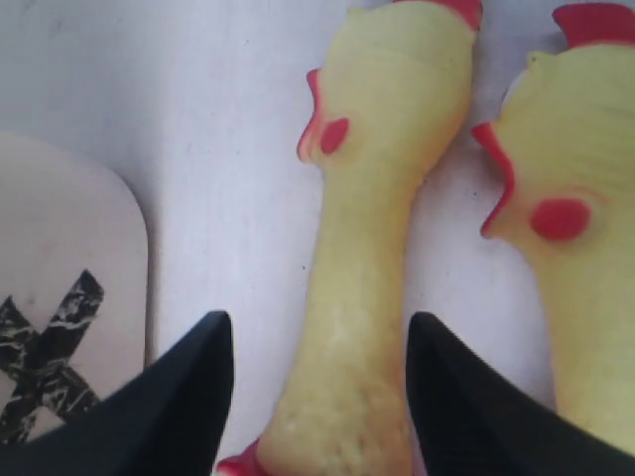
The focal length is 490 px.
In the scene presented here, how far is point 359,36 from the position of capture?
149 mm

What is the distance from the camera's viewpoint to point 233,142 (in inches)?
7.85

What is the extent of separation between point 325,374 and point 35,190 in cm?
10.8

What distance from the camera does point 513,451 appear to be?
64 mm

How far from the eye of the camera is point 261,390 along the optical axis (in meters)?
0.18

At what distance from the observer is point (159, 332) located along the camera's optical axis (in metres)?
0.20

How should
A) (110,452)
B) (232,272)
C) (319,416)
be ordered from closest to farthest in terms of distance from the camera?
(110,452) < (319,416) < (232,272)

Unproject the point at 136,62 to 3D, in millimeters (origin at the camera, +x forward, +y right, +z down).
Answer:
(223, -81, -69)

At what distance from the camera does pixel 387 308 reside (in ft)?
0.43

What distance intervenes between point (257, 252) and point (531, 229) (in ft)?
0.33

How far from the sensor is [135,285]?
196mm

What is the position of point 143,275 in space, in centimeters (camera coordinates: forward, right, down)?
(20.1, -7.1, 2.4)

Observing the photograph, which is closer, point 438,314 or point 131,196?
point 438,314

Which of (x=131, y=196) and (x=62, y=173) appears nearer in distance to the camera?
(x=62, y=173)

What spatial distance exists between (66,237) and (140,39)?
4.18 inches

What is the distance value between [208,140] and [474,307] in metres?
0.12

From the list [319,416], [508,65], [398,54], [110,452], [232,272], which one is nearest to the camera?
[110,452]

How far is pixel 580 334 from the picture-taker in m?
0.12

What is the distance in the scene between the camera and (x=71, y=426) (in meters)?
0.07

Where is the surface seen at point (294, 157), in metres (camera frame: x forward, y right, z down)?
(0.188, -0.009, -0.023)

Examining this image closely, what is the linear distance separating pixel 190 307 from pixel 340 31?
121mm

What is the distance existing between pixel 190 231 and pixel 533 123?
0.446ft

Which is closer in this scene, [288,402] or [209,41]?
[288,402]
